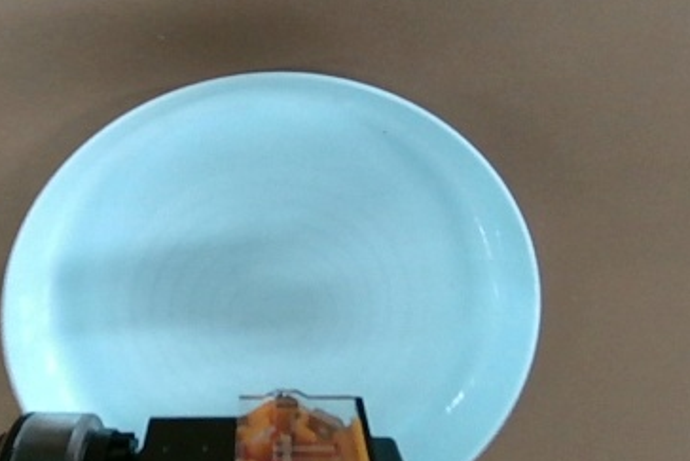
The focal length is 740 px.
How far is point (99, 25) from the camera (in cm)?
23.9
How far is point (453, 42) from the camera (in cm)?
24.5
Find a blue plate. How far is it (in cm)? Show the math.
Pixel: (266, 232)
Edge pixels: (31, 209), (537, 322)
Size in pixels = √((537 - 31)² + (322 - 209)²) = 518 px
Real size ≈ 17.9 cm
Depth = focal length · real size / size in pixels = 740 · 17.9 / 518 = 25.6 cm
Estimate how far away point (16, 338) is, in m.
0.26
